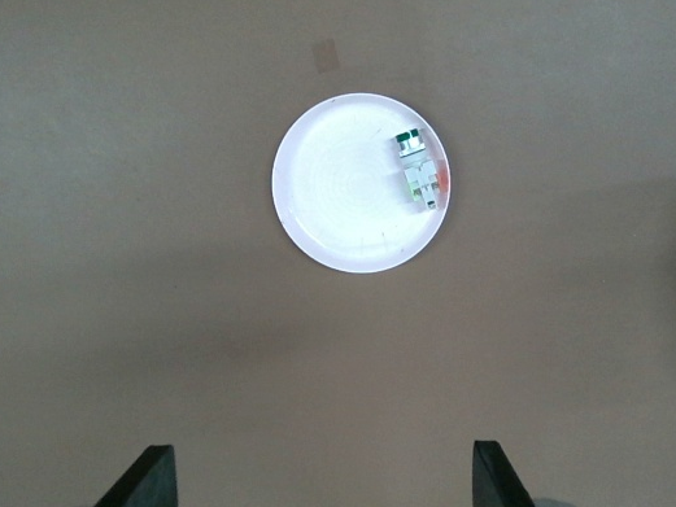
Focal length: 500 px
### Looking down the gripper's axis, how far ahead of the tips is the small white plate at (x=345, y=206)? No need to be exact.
About 39 centimeters

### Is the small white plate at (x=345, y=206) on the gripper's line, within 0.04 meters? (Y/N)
N

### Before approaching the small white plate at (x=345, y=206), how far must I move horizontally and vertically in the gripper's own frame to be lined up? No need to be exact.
Left by 1 centimeter, up by 9 centimeters

